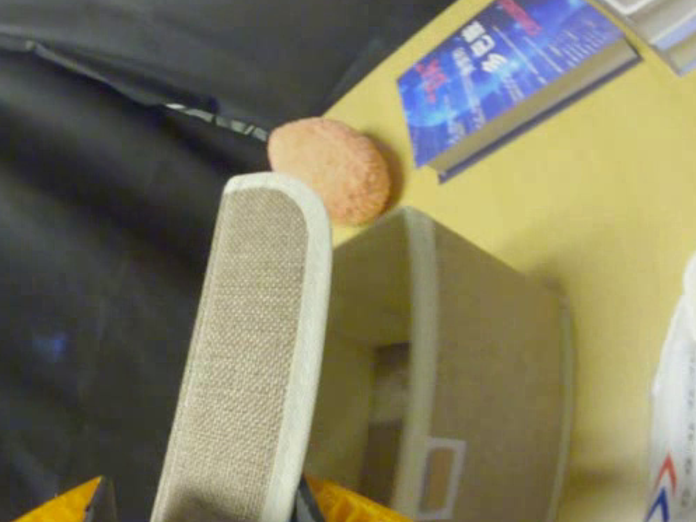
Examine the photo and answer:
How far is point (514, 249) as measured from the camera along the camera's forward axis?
0.397 meters

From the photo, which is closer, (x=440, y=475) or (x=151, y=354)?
(x=440, y=475)

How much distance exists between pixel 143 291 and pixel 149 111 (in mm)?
401

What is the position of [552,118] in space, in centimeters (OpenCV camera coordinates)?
(20.2, -15.1, 38.3)

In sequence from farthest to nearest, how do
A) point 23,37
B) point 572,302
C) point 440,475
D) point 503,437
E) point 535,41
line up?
point 23,37 > point 535,41 > point 572,302 > point 503,437 > point 440,475

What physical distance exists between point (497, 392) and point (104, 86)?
0.845m

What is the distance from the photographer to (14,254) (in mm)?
531

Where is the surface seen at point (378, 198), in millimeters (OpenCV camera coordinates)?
(37, -80, 513)

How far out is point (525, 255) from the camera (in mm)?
384

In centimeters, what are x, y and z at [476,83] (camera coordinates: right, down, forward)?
(14.6, -20.6, 43.2)

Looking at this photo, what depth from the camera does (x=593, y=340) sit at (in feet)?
0.991

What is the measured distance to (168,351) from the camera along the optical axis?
25.13 inches

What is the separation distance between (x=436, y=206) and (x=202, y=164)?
0.470 m

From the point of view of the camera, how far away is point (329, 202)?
0.517m

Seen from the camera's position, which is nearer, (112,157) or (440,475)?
(440,475)

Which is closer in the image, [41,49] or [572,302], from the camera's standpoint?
[572,302]

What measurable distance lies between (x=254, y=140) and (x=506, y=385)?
0.772m

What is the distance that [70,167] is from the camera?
2.067 feet

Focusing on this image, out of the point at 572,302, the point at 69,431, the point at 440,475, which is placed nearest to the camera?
the point at 440,475

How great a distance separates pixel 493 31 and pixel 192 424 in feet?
1.650

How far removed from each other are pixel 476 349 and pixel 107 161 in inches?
27.01

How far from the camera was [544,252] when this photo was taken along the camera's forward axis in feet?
1.206

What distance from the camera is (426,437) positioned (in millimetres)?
183
